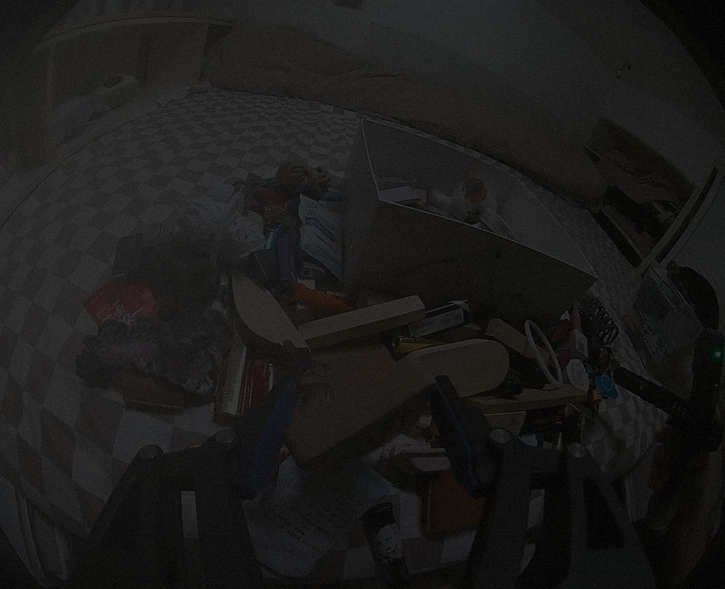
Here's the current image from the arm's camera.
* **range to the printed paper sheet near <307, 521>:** 13.0 cm
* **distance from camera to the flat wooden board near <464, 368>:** 19.2 cm
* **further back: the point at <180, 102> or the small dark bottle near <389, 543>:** the point at <180, 102>
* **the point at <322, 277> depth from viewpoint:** 27.2 cm
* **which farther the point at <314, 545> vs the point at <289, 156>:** the point at <289, 156>
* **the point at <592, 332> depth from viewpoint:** 33.6 cm
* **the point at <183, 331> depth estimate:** 16.0 cm
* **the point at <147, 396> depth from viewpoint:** 13.2 cm
